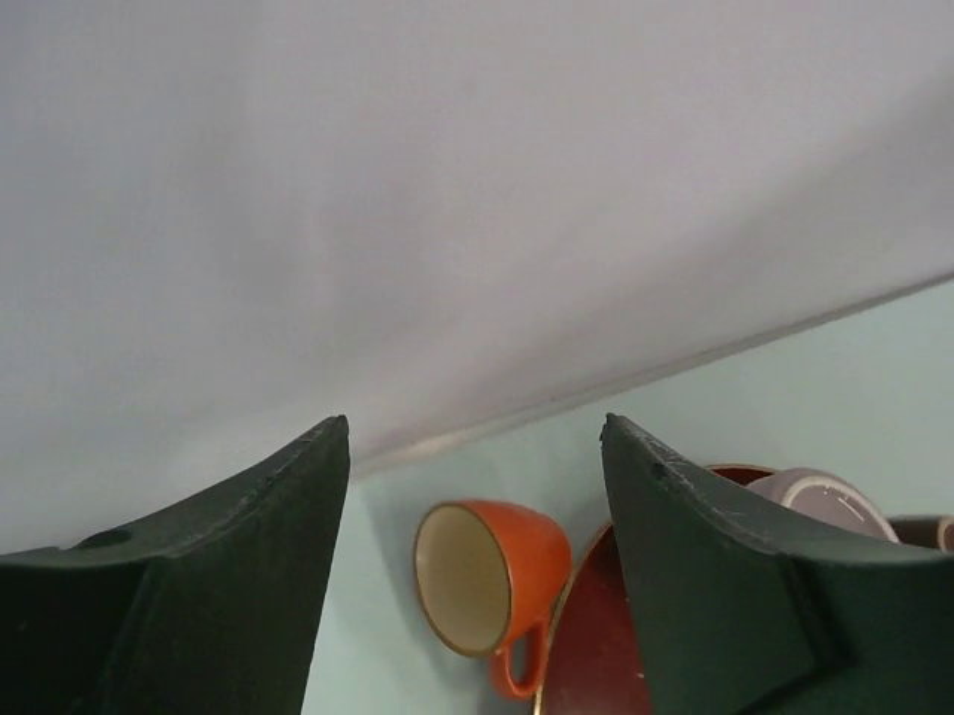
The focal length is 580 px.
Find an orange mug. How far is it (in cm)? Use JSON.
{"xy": [492, 559], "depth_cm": 24.7}
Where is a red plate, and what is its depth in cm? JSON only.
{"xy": [594, 669], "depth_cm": 27.8}
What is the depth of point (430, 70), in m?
0.123
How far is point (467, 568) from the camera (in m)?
0.260
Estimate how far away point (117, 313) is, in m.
0.147
